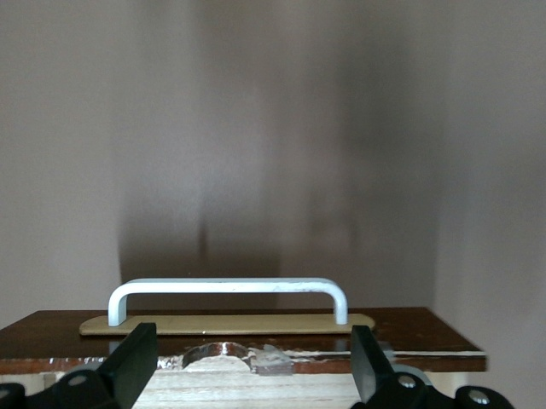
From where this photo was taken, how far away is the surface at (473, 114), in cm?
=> I'd say 36.0 cm.
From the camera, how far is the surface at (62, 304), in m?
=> It's roughly 0.382 m from the lens.
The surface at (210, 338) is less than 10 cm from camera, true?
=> No.
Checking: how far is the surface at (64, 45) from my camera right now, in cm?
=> It's roughly 34.7 cm from the lens.
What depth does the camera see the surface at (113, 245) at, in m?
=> 0.375 m, roughly.
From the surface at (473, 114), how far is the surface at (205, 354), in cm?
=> approx 36.0 cm
